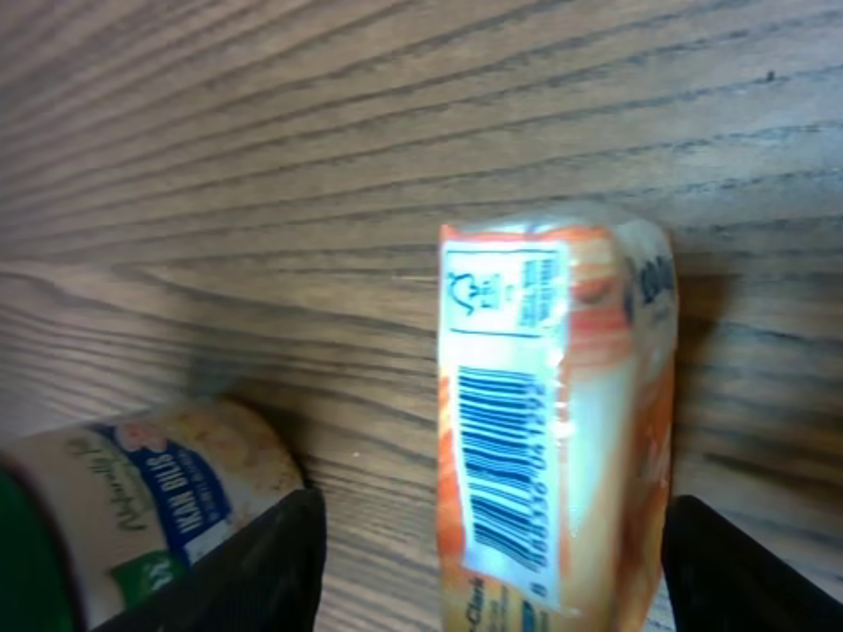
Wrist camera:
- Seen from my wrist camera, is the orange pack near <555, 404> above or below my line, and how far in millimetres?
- 32 millimeters up
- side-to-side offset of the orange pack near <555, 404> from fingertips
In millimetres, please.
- 7 millimeters right
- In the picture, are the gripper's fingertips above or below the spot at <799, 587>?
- above
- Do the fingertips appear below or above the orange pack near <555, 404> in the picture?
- below
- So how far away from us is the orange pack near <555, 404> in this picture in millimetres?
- 70 millimeters
